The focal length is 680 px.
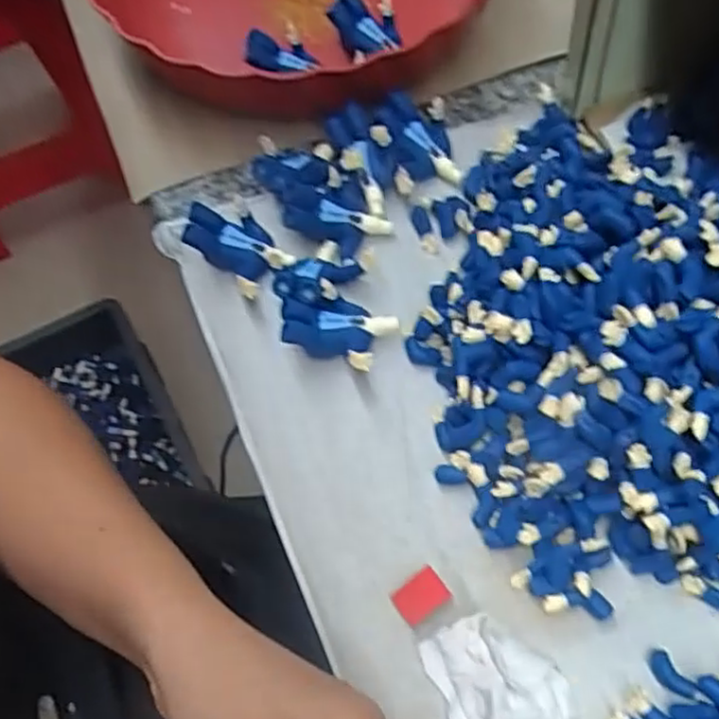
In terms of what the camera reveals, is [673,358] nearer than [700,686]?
No

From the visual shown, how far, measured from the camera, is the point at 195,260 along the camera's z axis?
40.4cm

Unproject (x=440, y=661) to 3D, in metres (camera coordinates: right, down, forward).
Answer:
(0.034, 0.128, 0.265)

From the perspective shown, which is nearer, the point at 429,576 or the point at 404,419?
the point at 429,576

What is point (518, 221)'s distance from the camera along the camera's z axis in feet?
1.19

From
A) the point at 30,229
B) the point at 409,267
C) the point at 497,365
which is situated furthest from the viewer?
the point at 30,229

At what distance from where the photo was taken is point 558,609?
0.892ft

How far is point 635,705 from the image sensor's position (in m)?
0.24

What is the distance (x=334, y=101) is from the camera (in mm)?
415

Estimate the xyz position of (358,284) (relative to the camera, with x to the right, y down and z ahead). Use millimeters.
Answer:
(2, -35, 381)

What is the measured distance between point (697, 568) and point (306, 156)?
0.29m

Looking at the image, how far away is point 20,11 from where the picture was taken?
1111 millimetres

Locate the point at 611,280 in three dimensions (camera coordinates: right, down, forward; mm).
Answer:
(111, -31, 299)

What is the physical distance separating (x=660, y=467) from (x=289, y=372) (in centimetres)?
18.6

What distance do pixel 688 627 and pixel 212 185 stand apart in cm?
34.2

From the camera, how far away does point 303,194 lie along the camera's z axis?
0.38m

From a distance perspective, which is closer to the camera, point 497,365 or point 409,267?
point 497,365

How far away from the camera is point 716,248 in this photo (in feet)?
0.90

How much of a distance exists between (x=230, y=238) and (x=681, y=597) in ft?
0.93

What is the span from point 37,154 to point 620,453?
1.37 m

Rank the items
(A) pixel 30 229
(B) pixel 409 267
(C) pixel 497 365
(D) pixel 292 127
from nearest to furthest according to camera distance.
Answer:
(C) pixel 497 365 < (B) pixel 409 267 < (D) pixel 292 127 < (A) pixel 30 229

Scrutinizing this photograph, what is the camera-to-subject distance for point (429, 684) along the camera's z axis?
0.27m

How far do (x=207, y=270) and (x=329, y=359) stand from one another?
94 millimetres
